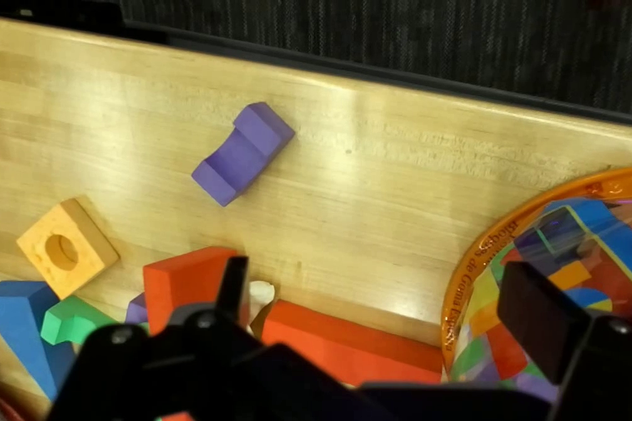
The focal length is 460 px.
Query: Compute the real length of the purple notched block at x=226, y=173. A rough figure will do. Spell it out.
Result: eighty-one millimetres
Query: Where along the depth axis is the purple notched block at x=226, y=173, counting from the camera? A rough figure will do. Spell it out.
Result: three hundred sixty-three millimetres
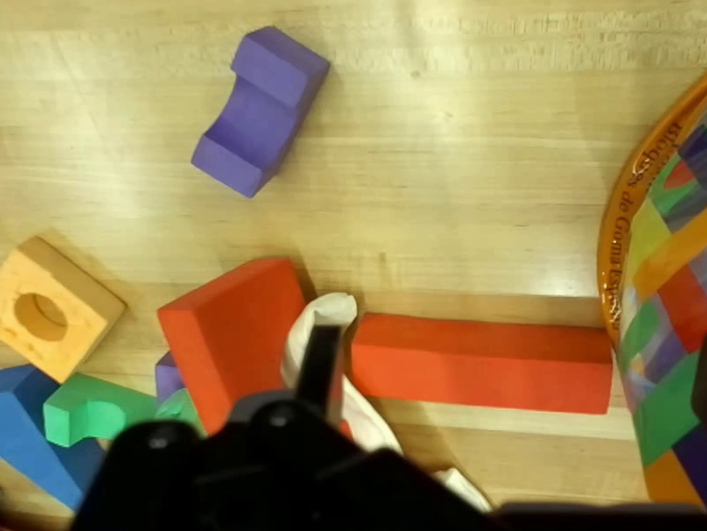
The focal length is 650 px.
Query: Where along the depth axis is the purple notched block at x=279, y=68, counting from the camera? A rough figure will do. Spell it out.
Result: three hundred nine millimetres
